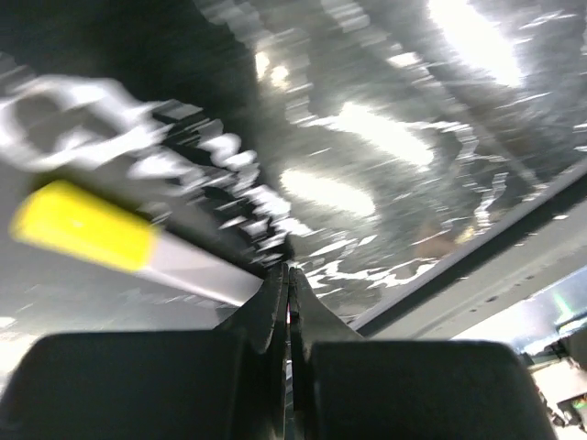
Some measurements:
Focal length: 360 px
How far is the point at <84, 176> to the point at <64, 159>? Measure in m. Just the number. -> 0.006
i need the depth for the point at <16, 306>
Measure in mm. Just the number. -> 120
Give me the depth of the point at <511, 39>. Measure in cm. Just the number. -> 9.2
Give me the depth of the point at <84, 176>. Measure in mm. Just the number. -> 87
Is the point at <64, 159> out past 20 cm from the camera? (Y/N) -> N
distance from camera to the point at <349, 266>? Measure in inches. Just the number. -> 6.6
